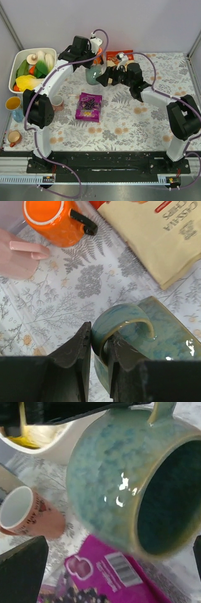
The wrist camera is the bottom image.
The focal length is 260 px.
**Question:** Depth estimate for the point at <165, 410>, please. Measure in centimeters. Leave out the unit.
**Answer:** 15.0

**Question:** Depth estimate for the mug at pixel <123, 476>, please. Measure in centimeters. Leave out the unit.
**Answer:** 14.8

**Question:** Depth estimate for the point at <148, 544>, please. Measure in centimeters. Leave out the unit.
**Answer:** 18.4

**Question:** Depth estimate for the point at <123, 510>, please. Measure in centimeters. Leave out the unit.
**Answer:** 14.8

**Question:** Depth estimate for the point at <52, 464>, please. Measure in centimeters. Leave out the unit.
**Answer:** 54.5

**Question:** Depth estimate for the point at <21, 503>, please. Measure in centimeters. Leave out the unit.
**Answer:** 40.3

